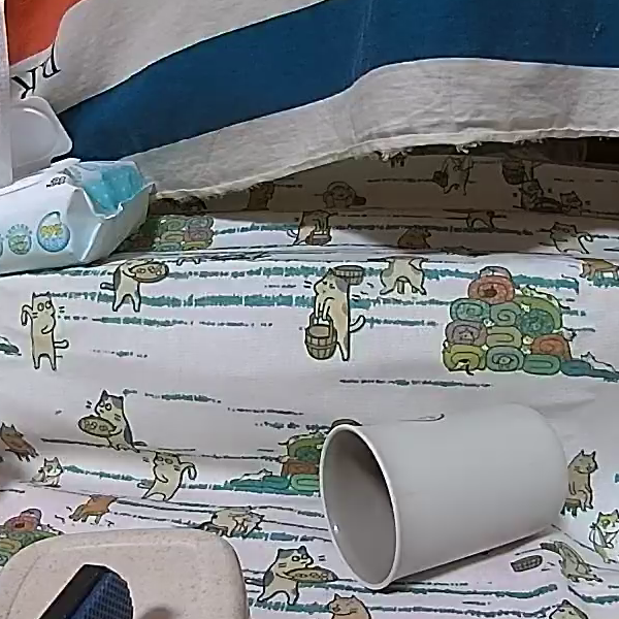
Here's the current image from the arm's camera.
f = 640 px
Operator: Should a planner that only sees the left half of the picture be able to grasp the white cup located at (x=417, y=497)?
Robot: no
Operator: With the camera held level facing north, which way from centre lies the white cup, west or east?
Robot: east
